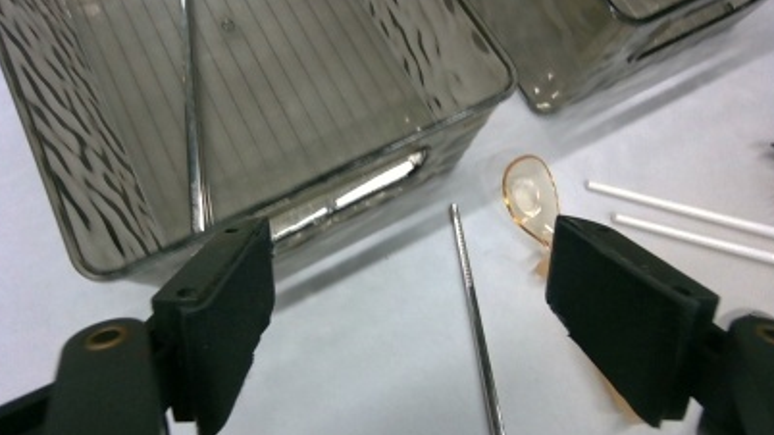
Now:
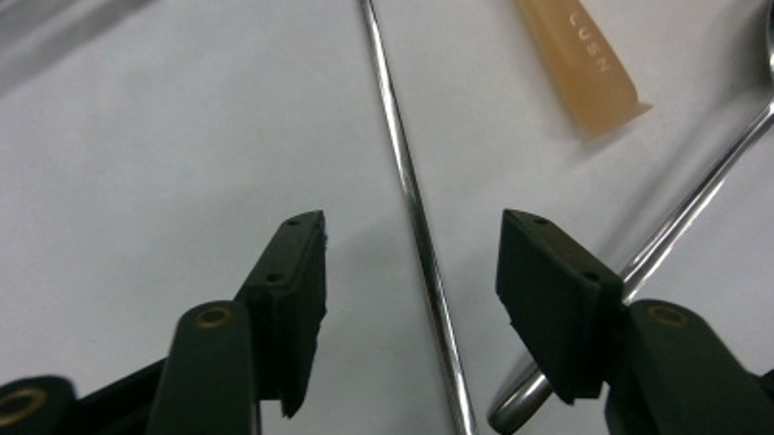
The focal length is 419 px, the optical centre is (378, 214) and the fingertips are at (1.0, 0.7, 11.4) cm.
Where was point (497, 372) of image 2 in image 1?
out of view
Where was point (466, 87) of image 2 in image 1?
[538, 366]
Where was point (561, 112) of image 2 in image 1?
[605, 393]
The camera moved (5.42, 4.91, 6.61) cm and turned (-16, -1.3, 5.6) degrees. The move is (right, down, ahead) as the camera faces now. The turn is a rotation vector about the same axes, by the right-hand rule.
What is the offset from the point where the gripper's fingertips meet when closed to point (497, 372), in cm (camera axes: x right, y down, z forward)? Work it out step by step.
Same point in image 1: out of view, so can't triangulate
Depth by eye ≈ 13.8 cm
Right of the camera = (x - centre x) · depth / focal length = (497 - 378) · 13.8 / 419 = 3.9 cm
Down from the camera = (y - centre y) · depth / focal length = (372 - 214) · 13.8 / 419 = 5.2 cm
Offset = (right, down, depth) - fingertips = (3.9, 5.2, 13.8) - (1.0, 0.7, 11.4) = (2.9, 4.5, 2.4) cm
Between the fingers? no
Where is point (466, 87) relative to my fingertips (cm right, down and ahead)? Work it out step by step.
Same point in image 1: (538, 366)
Lens distortion: small
Corrected for the turn = (538, 366) rotated by (16, 1.3, -5.6) degrees = (548, 228)
Disparity in y = 228 - 87 = 141 px
Pixels from centre = 228 - 214 = 14 px
Depth = (focal length · move down - pixels from centre · move ahead) / disparity = (419 · 4.91 - 14 · 6.61) / 141 = (2057.29 - 92.54) / 141 = 1964.75 / 141 = 13.9 cm
Right of the camera = (x - centre x) · depth / focal length = (466 - 378) · 13.9 / 419 = 2.9 cm
Down from the camera = (y - centre y) · depth / focal length = (87 - 214) · 13.9 / 419 = -4.2 cm
Offset = (right, down, depth) - fingertips = (2.9, -4.2, 13.9) - (1.0, 0.7, 11.4) = (1.9, -4.9, 2.5) cm
Between the fingers? no
